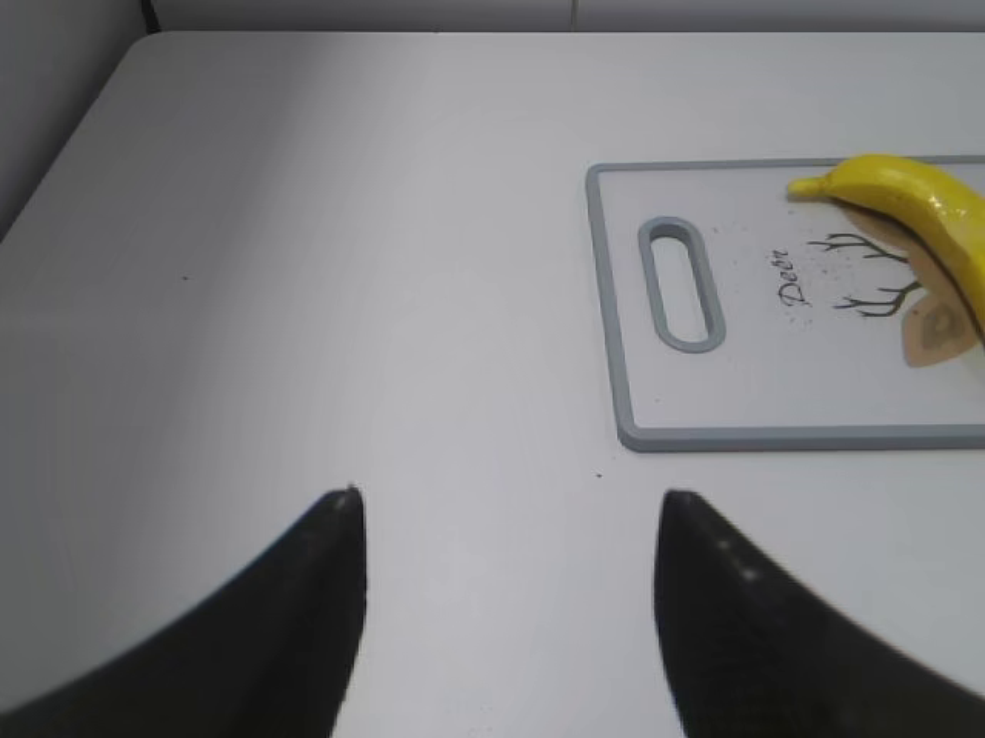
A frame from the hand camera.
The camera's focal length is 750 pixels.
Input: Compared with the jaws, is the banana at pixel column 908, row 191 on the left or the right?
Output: Right.
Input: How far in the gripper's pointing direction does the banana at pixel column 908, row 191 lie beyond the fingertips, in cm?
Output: 36.2cm.
